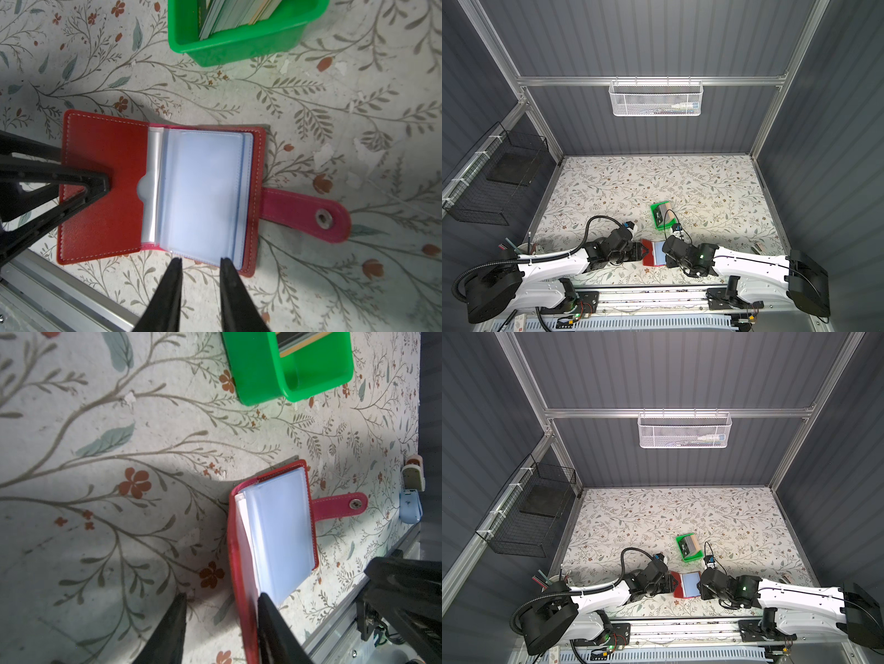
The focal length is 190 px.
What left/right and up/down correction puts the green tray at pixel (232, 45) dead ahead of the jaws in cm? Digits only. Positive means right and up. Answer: 2.2, 9.7
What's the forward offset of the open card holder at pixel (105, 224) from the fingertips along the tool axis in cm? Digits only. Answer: 5.0
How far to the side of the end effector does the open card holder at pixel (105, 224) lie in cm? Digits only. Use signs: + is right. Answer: -7.4
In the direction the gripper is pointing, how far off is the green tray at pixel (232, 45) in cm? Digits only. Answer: 8.2
